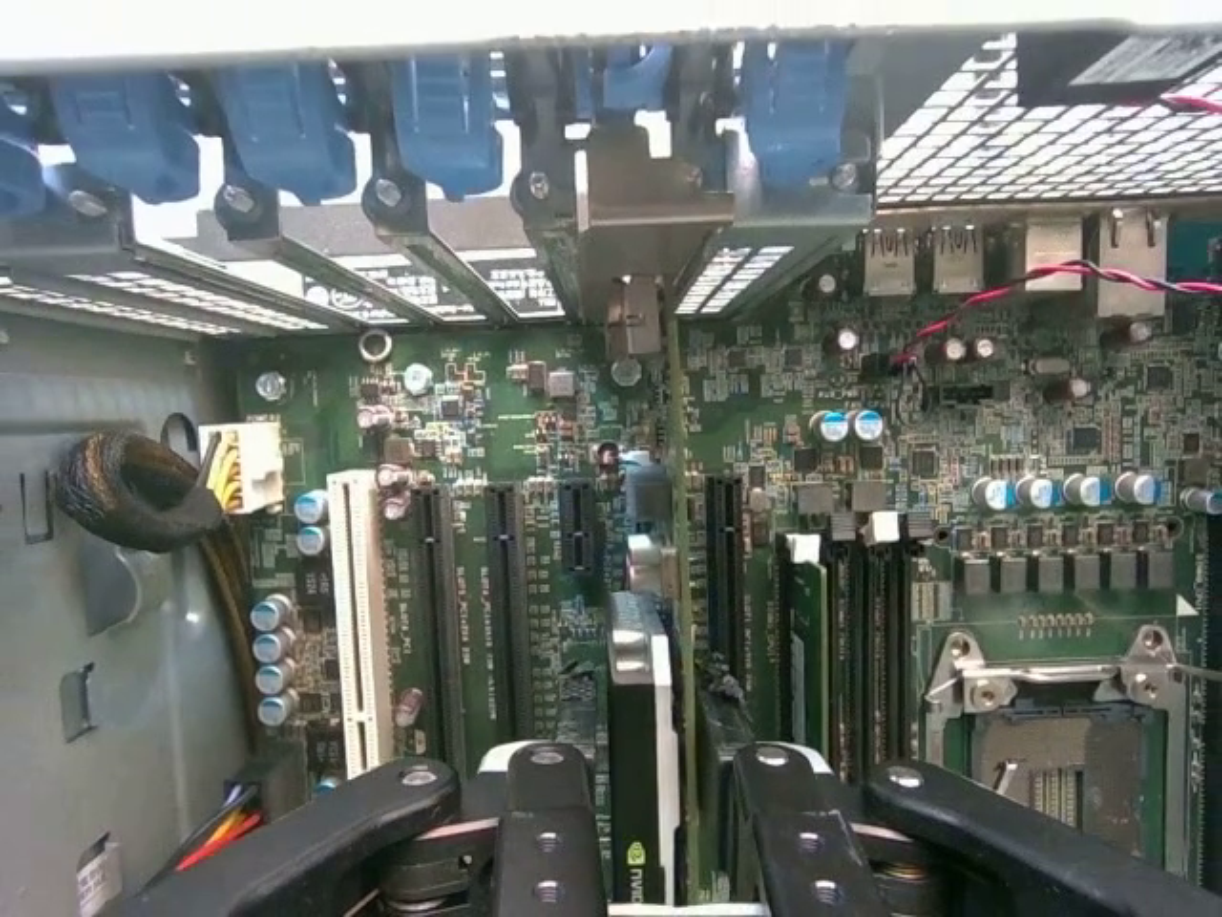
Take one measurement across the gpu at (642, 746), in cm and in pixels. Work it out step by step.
Actual size ≈ 1.2 cm
Edge pixels: (610, 747), (677, 746)
Apparent size = sqrt((677 - 610)^2 + (747 - 746)^2) = 67 px
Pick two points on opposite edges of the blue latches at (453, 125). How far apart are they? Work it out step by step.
Actual size ≈ 1.1 cm
Edge pixels: (398, 134), (492, 120)
Apparent size = sqrt((492 - 398)^2 + (134 - 120)^2) = 95 px
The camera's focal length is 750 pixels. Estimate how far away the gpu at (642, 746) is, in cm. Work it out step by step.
Depth = focal length * actual size / apparent size = 750 * 1.2 / 67 = 13.4 cm
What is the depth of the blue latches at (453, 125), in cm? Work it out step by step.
Depth = focal length * actual size / apparent size = 750 * 1.1 / 95 = 8.7 cm
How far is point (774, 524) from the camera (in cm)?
21.4
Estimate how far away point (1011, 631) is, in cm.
21.5
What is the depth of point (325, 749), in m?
0.21
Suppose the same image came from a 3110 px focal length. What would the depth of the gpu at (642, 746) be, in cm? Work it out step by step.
Depth = focal length * actual size / apparent size = 3110 * 1.2 / 67 = 55.7 cm
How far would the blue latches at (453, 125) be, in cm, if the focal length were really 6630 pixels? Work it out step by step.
Depth = focal length * actual size / apparent size = 6630 * 1.1 / 95 = 76.8 cm
